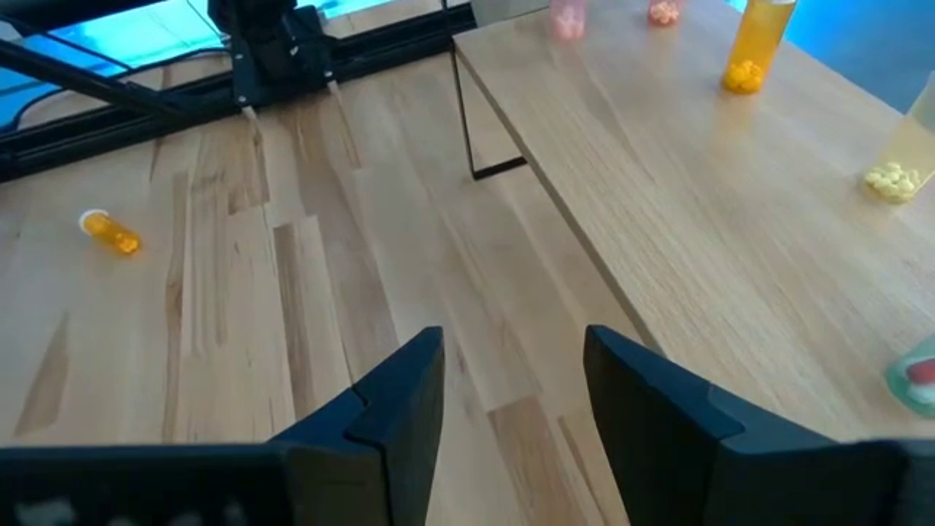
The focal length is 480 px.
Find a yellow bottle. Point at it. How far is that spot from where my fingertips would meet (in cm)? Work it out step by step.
Where the fingertips would meet: at (522, 344), depth ≈ 10.9 cm
Yellow bottle: at (95, 221), depth ≈ 46.4 cm
Forward = object depth − fingertip depth = 46.4 − 10.9 = 35.5 cm
Right of the fingertips ≈ -38.8 cm
Down from the fingertips ≈ -6.0 cm
Total distance = √(forward² + right² + down²) = √(35.5² + (-38.8)² + (-6.0)²) = 52.9 cm
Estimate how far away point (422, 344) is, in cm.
9.5
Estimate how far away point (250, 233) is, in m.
0.466
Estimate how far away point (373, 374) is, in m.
0.080
